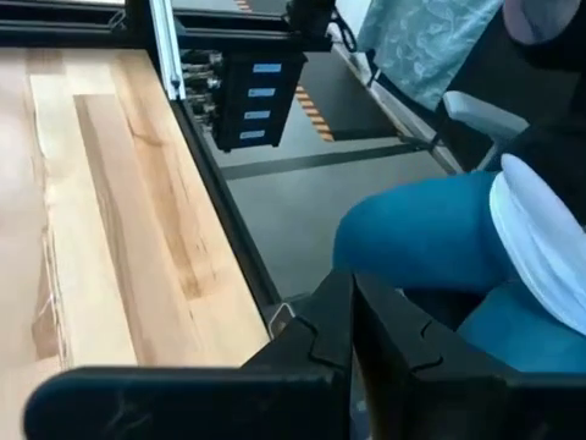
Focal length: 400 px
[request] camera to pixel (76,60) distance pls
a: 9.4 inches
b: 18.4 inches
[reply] b
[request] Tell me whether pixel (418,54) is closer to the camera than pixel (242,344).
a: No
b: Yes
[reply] a
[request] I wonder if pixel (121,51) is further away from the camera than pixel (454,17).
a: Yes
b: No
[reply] b
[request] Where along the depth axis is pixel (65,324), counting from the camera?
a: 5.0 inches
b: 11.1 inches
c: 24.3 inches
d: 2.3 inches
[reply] b
